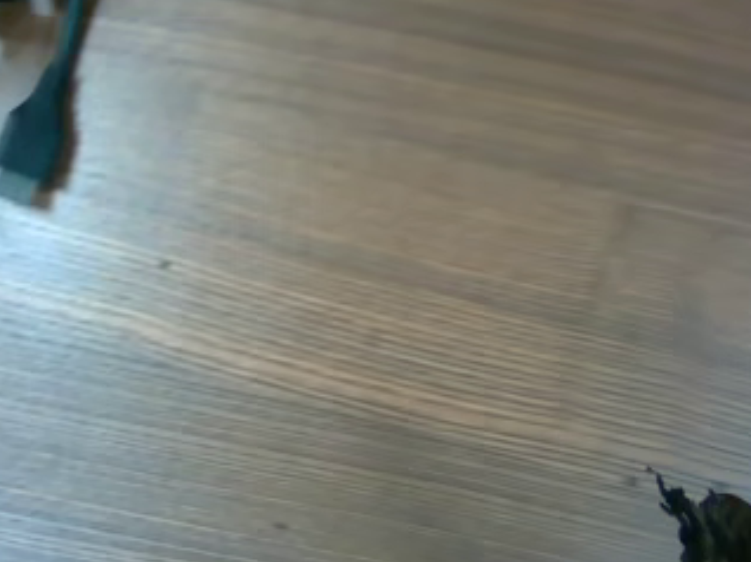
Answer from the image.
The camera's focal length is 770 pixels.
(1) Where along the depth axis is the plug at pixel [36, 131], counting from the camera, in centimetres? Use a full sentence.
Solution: Relative to the camera, the plug at pixel [36, 131] sits at a depth of 26.9 centimetres.
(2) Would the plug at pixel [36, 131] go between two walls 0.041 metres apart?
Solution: Yes.
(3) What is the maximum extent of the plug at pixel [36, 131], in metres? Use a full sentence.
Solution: Judging from the image, the plug at pixel [36, 131] is about 0.051 metres long.
